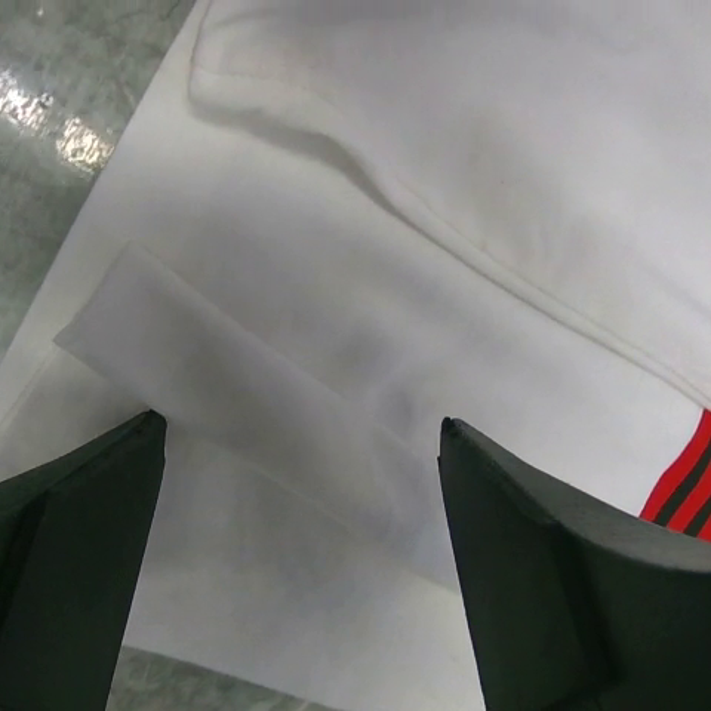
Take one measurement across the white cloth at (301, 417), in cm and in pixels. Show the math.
True size ~ 15.1 cm
Opposite edges: (135, 644), (436, 234)
Size in the image = sqrt((436 - 135)**2 + (644 - 234)**2) = 509 px
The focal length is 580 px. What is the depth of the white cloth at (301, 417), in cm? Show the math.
Depth = focal length * true size / size in the image = 580 * 15.1 / 509 = 17.2 cm
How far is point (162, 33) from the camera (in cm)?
13.6
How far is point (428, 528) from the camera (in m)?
0.194
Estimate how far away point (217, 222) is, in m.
0.150
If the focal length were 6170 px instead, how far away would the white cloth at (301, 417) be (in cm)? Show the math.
Depth = focal length * true size / size in the image = 6170 * 15.1 / 509 = 183.0 cm
